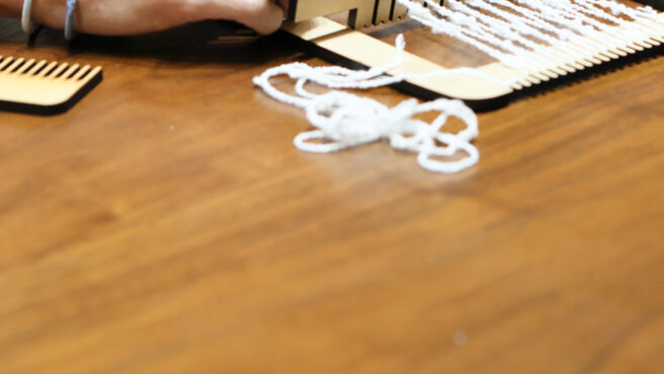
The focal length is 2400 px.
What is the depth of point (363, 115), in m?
1.04
